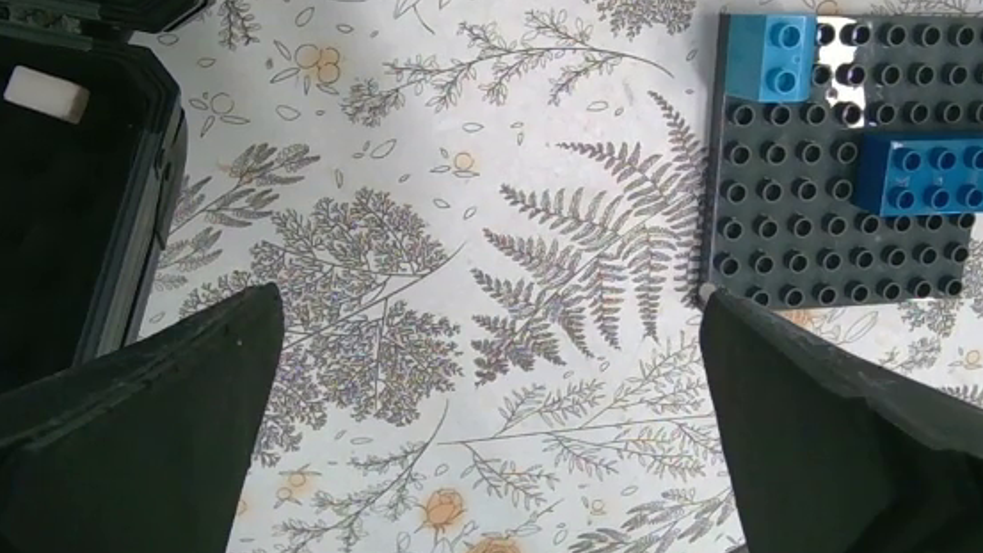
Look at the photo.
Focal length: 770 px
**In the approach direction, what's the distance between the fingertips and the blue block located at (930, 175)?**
Along the tool axis, the blue block located at (930, 175) sits beyond the tool tip by 13.2 cm.

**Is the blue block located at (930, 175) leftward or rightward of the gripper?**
Relative to the gripper, the blue block located at (930, 175) is on the right.

